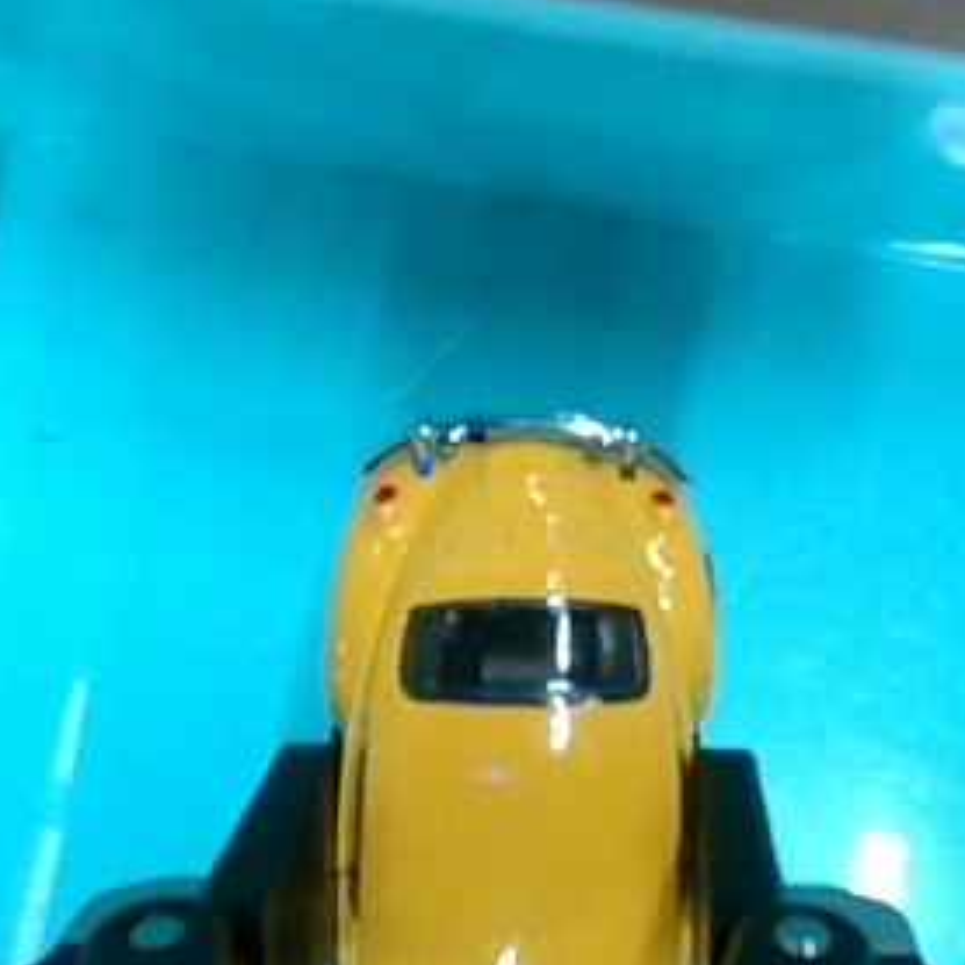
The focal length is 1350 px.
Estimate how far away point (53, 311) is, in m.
0.24
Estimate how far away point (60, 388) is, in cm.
24.5
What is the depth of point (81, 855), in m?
0.24
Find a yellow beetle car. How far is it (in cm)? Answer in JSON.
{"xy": [520, 593], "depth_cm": 14.2}
